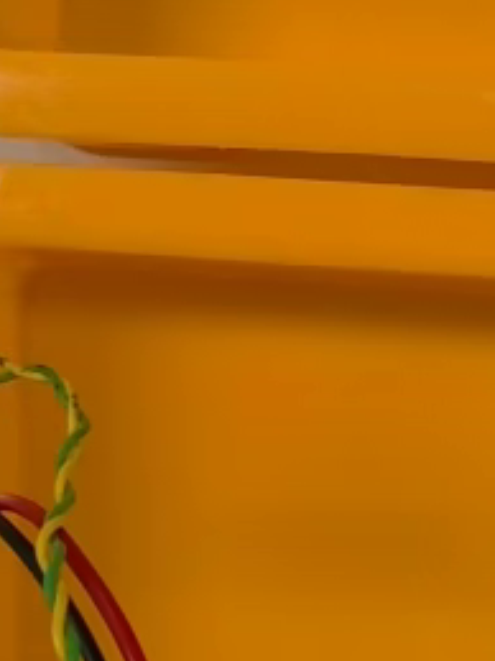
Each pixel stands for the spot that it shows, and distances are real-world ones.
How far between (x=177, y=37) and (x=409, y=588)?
147 mm

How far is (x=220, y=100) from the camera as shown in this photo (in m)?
0.185

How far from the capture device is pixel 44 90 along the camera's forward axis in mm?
185

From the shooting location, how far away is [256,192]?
0.610 ft

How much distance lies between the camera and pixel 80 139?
0.614ft

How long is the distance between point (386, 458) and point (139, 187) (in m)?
0.104

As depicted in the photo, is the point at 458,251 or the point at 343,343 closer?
the point at 458,251

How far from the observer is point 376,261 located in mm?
187

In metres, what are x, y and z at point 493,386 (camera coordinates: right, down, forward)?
(0.060, 0.014, 0.252)

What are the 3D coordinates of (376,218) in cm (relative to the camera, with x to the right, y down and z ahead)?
(2.3, -1.9, 18.6)

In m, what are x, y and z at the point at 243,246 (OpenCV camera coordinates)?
(-0.001, -0.015, 0.187)

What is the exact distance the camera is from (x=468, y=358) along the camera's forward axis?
25.2 centimetres

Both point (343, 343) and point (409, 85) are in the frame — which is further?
point (343, 343)

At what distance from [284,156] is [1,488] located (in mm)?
112

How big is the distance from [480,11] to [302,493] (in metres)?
0.121

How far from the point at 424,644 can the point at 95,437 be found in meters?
0.100

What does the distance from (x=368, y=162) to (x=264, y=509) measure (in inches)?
4.02

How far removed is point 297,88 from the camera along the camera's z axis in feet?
0.608

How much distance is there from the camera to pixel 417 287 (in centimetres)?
25.1

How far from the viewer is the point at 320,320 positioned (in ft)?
0.827
